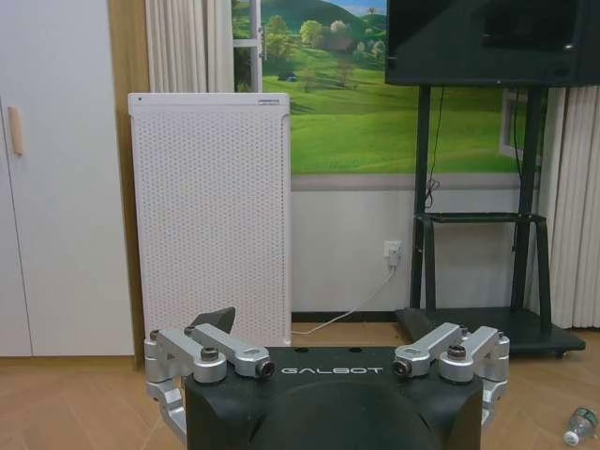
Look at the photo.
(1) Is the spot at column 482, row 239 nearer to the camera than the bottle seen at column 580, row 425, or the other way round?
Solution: The bottle seen at column 580, row 425.
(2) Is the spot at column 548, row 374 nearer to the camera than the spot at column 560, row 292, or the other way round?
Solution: The spot at column 548, row 374.
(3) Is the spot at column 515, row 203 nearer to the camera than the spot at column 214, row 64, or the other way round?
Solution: The spot at column 214, row 64.
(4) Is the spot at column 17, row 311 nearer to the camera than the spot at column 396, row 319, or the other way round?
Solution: The spot at column 17, row 311.
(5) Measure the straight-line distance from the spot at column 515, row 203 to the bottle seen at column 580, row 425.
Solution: Approximately 1.06 metres.
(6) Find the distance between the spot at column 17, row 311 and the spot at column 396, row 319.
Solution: Approximately 1.64 metres.
